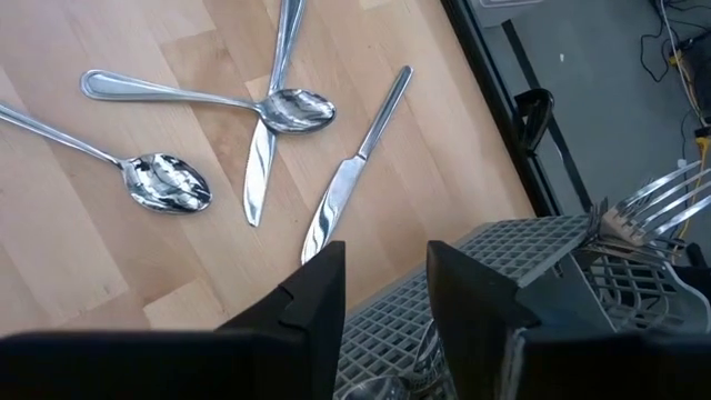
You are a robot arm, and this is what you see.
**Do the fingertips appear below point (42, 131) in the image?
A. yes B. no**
A

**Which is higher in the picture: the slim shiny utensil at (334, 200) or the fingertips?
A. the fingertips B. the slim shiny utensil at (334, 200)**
B

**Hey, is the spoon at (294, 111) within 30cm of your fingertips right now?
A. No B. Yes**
B

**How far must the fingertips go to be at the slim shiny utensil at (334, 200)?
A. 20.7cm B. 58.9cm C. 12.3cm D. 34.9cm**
A

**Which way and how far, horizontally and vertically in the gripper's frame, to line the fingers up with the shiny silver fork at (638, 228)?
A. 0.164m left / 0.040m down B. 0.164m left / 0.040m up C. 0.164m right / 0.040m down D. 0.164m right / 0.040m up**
C

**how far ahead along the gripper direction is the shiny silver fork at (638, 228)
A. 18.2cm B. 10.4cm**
B

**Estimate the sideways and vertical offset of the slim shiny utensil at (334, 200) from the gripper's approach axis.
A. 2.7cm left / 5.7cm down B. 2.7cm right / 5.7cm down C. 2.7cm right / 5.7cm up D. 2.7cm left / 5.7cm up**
A

